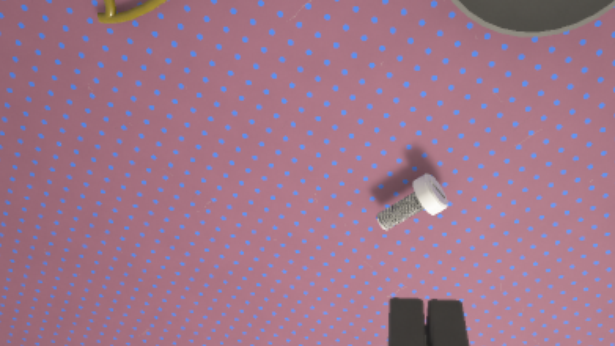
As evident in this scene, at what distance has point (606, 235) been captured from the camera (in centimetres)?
35.2

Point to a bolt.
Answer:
[422, 198]

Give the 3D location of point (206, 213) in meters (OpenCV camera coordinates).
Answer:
(-0.084, 0.033, 0.407)

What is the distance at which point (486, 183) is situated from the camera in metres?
0.345

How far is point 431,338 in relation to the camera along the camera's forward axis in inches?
3.85

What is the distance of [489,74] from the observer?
298 mm

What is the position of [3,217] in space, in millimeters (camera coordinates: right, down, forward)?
(-267, 38, 448)

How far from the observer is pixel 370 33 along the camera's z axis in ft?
0.978

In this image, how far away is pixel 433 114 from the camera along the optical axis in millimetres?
321

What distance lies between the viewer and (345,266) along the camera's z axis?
1.364ft

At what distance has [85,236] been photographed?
1.461 ft
